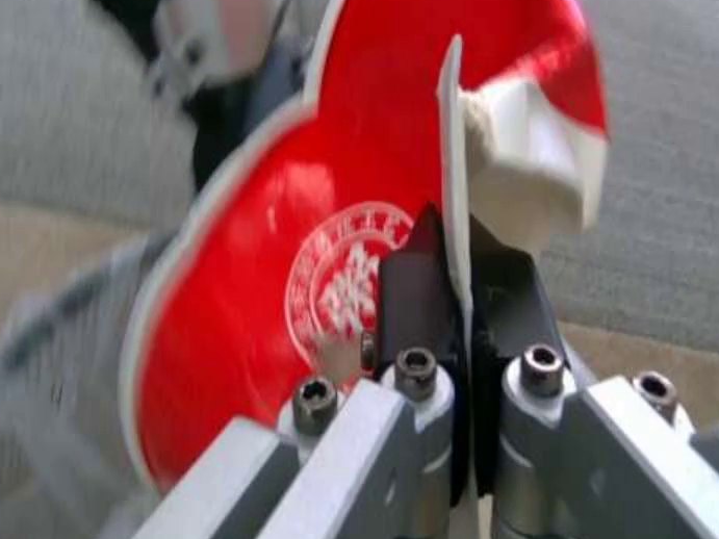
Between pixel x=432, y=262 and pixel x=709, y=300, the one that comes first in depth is pixel x=432, y=262.
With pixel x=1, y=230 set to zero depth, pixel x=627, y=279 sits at 5 in.
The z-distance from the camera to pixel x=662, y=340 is 27 in.
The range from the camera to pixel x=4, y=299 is 23 in.
